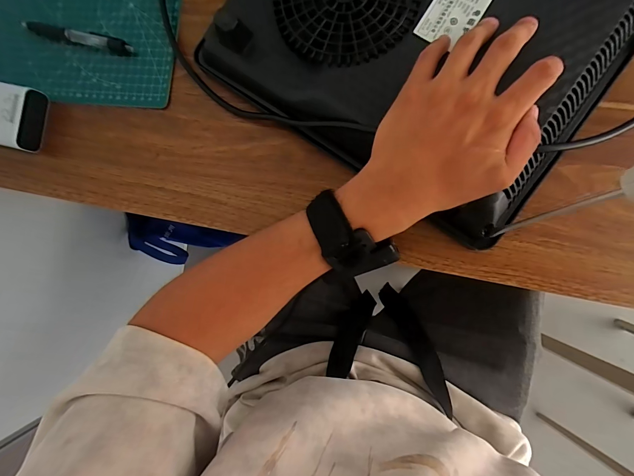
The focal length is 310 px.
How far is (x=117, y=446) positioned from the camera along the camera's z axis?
0.17m

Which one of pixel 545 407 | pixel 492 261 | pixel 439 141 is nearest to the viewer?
pixel 439 141

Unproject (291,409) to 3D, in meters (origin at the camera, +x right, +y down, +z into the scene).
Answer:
(-0.021, 0.143, 0.256)

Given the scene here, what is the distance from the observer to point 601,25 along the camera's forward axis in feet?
0.76

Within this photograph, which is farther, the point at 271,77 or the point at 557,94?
the point at 271,77

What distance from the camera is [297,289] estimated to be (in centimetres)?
23.7

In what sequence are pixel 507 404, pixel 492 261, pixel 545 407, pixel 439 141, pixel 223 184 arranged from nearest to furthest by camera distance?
pixel 439 141 → pixel 492 261 → pixel 223 184 → pixel 507 404 → pixel 545 407

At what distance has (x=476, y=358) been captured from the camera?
0.40 metres

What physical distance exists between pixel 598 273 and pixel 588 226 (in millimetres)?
42

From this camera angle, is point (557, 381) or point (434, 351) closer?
point (434, 351)

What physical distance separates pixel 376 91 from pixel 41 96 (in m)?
0.36

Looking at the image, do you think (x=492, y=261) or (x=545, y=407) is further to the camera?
(x=545, y=407)

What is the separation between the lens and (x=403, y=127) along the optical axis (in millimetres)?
218

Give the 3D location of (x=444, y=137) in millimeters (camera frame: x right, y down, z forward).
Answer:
(87, -69, 209)

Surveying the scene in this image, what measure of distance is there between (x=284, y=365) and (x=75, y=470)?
0.861ft

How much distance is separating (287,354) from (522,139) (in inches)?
14.21

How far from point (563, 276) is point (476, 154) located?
0.527 feet

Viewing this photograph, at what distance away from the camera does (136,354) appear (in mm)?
203

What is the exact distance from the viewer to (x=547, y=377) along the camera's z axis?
0.99m

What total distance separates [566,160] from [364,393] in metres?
0.29

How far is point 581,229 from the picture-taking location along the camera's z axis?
0.897 ft

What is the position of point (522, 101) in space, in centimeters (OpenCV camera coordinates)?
(13.8, -9.2, 20.6)

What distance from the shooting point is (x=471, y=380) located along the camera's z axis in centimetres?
39.6
